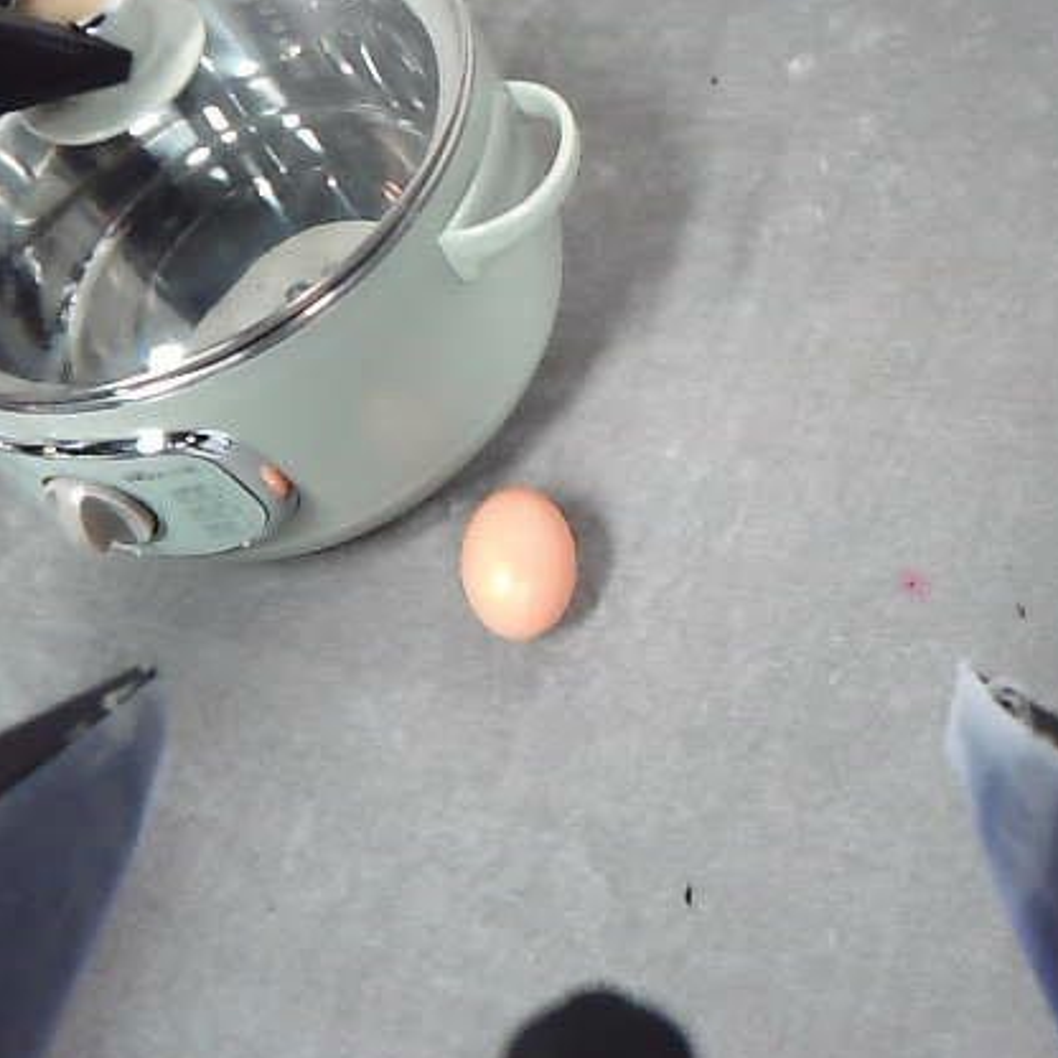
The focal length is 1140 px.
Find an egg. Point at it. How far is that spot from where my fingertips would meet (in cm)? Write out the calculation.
Where the fingertips would meet: at (584, 698), depth ≈ 13.4 cm
Egg: at (517, 565), depth ≈ 40.8 cm
Forward = object depth − fingertip depth = 40.8 − 13.4 = 27.4 cm
Right of the fingertips ≈ -2.4 cm
Down from the fingertips ≈ 0.6 cm
Straight-line distance = √(forward² + right² + down²) = √(27.4² + (-2.4)² + 0.6²) = 27.5 cm
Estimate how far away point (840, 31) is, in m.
0.545
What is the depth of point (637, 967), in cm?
37.0
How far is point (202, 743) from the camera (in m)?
0.447
